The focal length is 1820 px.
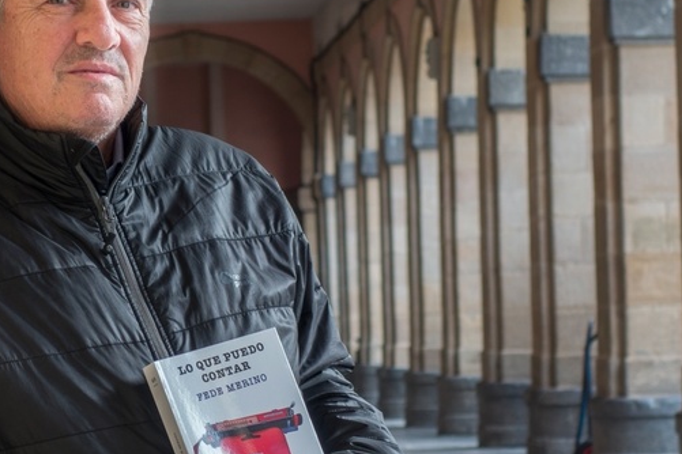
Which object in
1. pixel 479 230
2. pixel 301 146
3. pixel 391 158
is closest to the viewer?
pixel 479 230

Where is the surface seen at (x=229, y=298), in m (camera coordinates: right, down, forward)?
(-0.16, 0.10, 2.55)

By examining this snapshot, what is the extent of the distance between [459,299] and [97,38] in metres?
18.4

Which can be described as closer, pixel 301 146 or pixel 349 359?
pixel 349 359

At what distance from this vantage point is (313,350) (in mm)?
2747

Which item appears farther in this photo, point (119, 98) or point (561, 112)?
point (561, 112)

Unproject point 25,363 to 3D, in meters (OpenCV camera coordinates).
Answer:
(-0.41, 0.18, 2.37)

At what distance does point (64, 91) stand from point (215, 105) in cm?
3405

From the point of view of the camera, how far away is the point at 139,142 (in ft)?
8.47

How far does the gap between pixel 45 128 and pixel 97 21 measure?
166mm

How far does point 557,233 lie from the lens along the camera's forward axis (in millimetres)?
15992

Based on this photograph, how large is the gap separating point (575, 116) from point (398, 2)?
910 cm

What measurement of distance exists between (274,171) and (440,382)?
15.1 m

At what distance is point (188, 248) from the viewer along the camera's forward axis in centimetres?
256

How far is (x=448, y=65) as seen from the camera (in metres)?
20.8

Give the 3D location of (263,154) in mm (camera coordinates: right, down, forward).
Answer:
(-1526, -1433, 35715)

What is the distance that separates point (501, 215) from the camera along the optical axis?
18.4 metres

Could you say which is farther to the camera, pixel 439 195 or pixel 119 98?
pixel 439 195

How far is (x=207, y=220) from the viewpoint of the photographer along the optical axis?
262 centimetres

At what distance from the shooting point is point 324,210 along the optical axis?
32788mm

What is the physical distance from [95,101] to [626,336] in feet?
37.4

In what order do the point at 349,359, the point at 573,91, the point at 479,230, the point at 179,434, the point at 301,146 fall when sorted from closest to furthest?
the point at 179,434
the point at 349,359
the point at 573,91
the point at 479,230
the point at 301,146

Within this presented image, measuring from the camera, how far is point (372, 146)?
28.6 meters
